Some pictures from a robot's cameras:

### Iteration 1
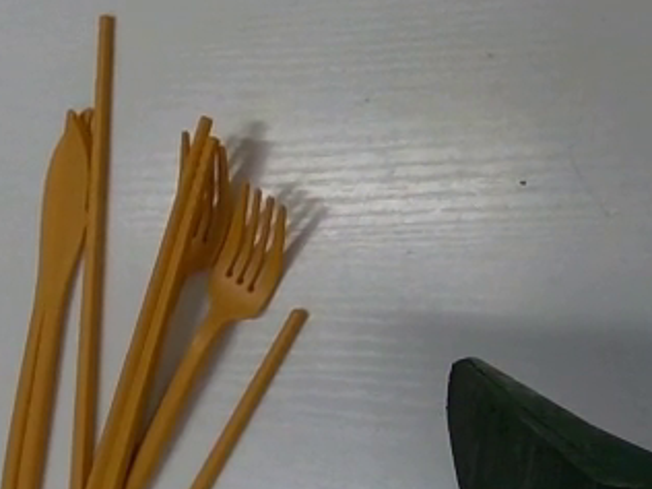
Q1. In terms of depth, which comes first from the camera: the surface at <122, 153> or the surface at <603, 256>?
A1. surface at <603, 256>

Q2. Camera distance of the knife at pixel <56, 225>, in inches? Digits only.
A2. 11.8

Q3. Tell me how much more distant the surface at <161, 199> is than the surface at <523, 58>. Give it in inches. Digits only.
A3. 1.9


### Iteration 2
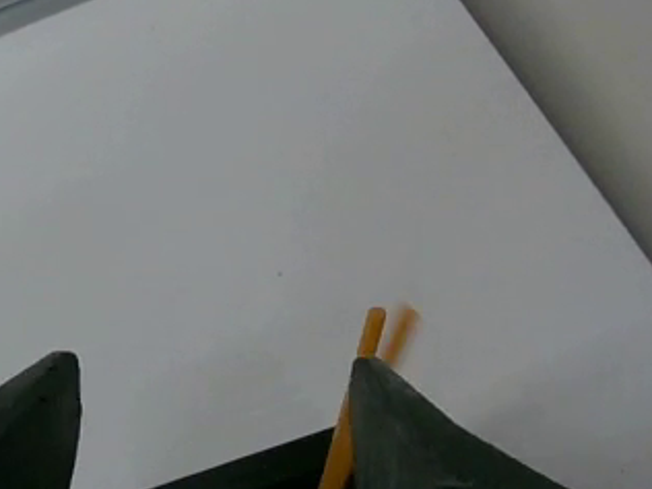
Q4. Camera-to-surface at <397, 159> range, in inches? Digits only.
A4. 16.1

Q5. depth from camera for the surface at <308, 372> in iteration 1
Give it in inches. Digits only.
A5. 10.4


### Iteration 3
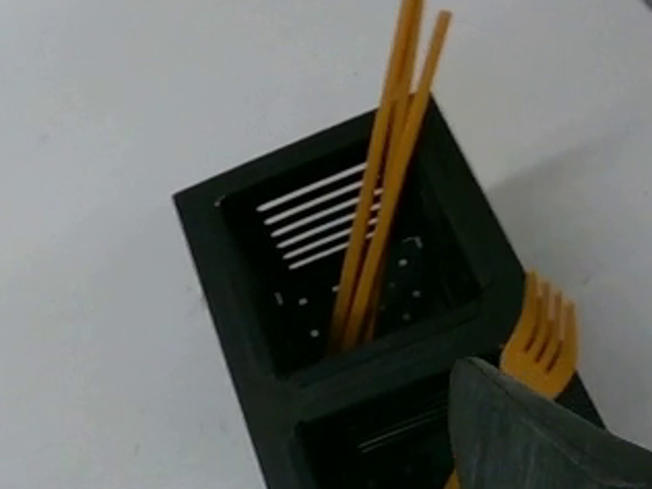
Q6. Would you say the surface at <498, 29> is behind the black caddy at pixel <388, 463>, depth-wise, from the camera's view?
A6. yep

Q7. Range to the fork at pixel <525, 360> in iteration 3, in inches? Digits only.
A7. 10.3

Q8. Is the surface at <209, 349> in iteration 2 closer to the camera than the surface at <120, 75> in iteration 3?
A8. yep


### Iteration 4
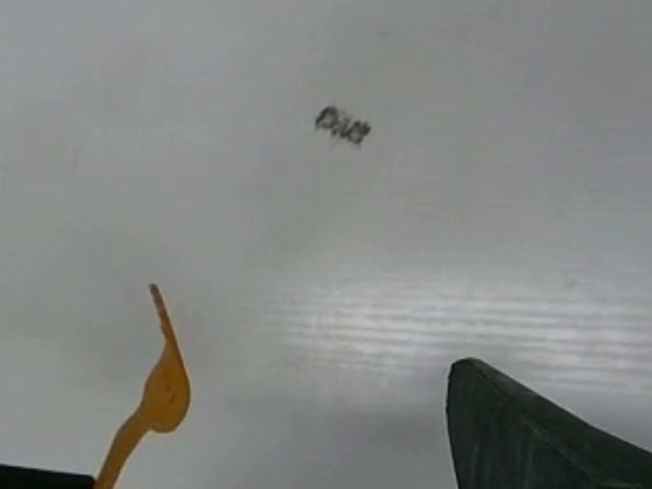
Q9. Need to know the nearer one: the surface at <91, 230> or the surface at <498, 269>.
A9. surface at <498, 269>

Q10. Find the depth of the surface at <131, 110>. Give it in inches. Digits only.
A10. 17.2

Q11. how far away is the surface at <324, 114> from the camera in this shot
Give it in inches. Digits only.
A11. 14.5

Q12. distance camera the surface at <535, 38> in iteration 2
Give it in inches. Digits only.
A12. 16.9

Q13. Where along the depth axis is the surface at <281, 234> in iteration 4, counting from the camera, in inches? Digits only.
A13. 14.7


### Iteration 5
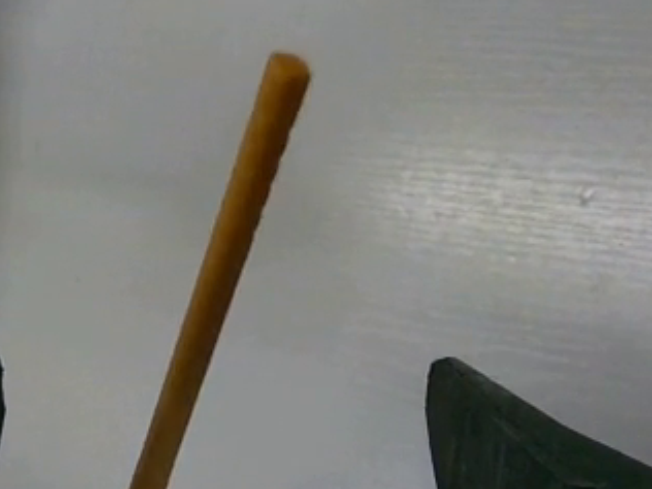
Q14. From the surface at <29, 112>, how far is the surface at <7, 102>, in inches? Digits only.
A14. 1.0

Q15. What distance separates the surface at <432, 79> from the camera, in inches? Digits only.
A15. 12.3

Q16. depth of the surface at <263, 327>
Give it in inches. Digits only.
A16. 13.9

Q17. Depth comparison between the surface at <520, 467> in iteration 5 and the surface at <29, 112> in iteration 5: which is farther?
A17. surface at <29, 112> in iteration 5

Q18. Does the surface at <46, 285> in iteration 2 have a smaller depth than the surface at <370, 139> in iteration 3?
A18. nope

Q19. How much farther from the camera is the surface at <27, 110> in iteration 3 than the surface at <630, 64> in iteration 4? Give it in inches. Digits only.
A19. 7.8

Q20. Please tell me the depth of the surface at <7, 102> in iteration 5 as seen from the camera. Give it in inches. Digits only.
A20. 18.9

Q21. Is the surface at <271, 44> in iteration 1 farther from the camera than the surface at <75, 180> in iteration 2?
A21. nope

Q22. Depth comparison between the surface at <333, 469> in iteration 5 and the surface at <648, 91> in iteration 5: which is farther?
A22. surface at <333, 469> in iteration 5

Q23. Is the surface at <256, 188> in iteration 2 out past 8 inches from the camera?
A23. yep

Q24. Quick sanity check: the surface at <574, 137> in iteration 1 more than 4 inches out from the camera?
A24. yep

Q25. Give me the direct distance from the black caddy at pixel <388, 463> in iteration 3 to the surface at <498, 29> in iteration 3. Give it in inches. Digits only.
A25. 10.0

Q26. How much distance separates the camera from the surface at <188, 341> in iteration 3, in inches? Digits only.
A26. 16.7

